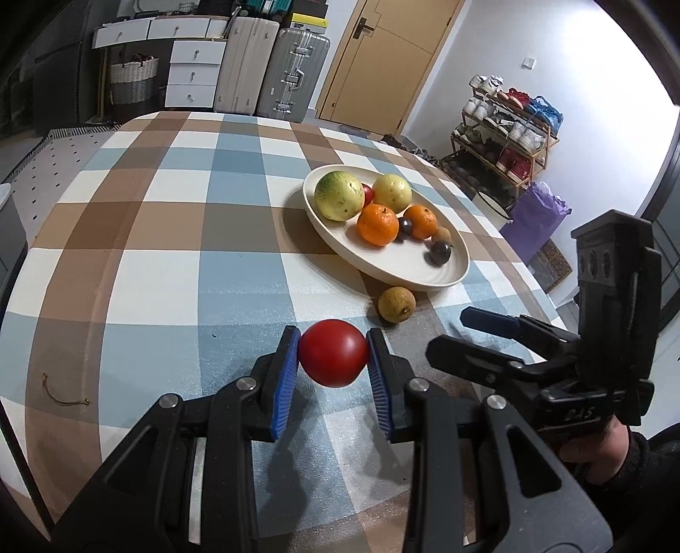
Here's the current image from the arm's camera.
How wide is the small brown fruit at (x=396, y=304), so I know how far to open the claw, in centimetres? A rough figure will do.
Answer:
3 centimetres
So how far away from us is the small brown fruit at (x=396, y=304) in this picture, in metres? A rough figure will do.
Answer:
0.18 metres
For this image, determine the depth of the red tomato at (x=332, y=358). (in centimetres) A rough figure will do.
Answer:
11 centimetres
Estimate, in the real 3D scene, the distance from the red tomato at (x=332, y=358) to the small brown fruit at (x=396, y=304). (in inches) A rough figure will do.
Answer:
4 inches
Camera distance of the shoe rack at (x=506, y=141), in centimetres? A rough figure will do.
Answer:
128 centimetres
